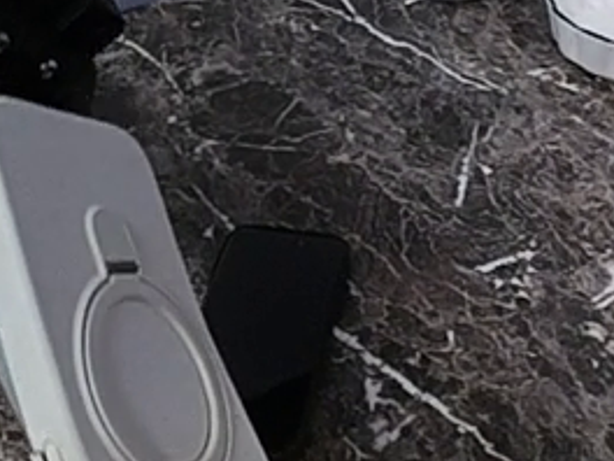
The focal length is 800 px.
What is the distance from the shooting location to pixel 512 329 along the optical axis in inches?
17.05

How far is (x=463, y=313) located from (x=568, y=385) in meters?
0.073

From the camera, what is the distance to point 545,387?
0.404 meters

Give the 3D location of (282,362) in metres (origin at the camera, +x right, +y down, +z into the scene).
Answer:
(-0.012, 0.069, 0.416)

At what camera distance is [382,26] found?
2.164 feet

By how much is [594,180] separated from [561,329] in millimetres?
131

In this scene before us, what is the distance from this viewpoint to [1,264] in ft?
0.524

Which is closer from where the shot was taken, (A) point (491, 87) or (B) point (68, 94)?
(B) point (68, 94)

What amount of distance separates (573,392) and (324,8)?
0.418m

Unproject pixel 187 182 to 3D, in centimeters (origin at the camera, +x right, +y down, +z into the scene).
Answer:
(-8.0, -3.2, 52.8)

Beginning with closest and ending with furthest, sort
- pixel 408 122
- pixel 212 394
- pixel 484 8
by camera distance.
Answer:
pixel 212 394, pixel 408 122, pixel 484 8

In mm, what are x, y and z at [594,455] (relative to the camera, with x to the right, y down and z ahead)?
(145, 114, 374)

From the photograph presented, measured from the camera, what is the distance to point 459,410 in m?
0.399

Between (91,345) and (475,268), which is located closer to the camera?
(91,345)

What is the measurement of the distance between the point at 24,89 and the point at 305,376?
241 millimetres

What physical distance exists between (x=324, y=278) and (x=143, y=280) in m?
0.261

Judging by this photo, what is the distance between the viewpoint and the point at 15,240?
0.160 m

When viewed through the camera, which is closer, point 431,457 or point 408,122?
point 431,457

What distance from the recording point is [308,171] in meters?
0.531

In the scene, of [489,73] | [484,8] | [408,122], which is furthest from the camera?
[484,8]

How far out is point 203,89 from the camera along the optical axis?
0.603 meters

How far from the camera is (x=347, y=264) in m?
0.465

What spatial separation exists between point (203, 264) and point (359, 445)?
0.153m
